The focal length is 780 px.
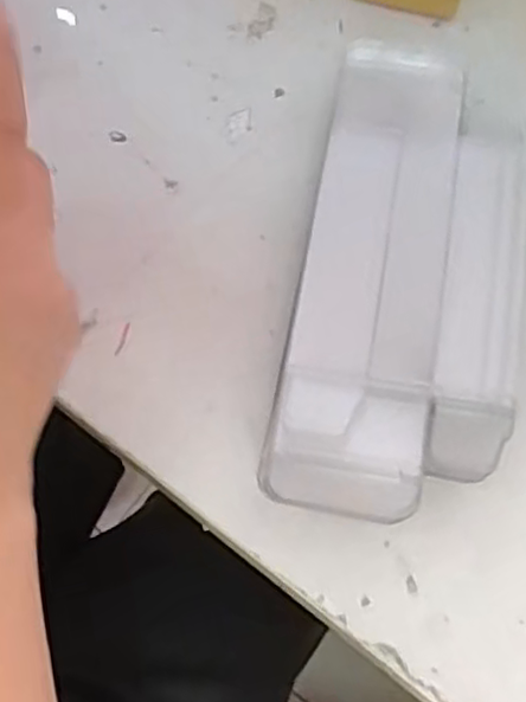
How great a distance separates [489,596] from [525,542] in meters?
0.025

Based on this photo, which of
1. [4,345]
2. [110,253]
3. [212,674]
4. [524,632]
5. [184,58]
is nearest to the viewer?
[4,345]

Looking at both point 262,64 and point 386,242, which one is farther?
point 262,64

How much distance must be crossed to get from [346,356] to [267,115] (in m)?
0.139

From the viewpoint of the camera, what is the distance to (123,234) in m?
0.347

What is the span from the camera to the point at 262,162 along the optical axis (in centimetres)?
36.4

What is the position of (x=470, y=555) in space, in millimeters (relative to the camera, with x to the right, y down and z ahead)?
(80, 79, 303)

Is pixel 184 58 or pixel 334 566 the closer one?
pixel 334 566

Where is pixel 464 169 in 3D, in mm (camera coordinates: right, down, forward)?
(86, -78, 332)

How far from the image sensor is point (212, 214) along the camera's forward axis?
35.2 centimetres

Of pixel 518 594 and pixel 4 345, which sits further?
pixel 518 594

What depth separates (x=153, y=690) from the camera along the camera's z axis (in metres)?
0.451

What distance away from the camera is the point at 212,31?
1.259 ft

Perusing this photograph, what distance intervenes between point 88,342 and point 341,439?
4.56 inches

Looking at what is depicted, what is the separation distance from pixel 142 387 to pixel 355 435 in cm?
9.1

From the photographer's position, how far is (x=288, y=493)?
11.40 inches

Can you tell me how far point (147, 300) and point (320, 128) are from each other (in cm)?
11.5

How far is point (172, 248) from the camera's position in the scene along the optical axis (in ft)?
1.136

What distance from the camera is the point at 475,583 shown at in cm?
29.9

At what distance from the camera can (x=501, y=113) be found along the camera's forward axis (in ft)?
1.135

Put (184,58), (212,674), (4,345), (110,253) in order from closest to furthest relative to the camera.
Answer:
(4,345), (110,253), (184,58), (212,674)

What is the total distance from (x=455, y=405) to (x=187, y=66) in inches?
8.36

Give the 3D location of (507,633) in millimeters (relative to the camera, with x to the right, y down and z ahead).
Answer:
(92, 106, 294)
